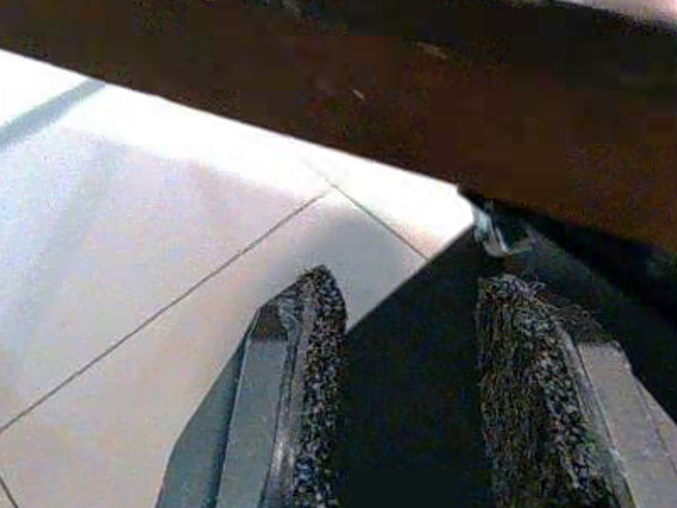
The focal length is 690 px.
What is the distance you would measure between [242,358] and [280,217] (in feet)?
3.112

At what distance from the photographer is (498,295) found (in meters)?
0.102

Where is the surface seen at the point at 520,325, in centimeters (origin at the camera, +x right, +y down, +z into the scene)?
(2.4, 1.0, 9.2)

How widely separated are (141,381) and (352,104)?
0.757 metres

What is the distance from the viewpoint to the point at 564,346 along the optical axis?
85 mm

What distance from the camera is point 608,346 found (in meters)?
0.085

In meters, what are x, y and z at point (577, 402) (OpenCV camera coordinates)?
(0.027, 0.017, 0.078)

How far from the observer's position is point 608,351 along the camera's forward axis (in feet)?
0.276

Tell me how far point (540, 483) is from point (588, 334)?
19 mm

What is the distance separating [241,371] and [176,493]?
1.6cm

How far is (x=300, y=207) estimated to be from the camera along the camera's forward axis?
104.2 centimetres

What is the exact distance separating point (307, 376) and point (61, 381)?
2.941 feet

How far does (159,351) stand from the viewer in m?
0.907

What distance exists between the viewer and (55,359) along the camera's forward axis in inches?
36.03

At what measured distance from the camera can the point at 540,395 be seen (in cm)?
8.2

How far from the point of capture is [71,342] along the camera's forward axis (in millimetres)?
927

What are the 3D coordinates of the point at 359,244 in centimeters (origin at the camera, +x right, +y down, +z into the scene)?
(3.1, -1.4, 98.5)
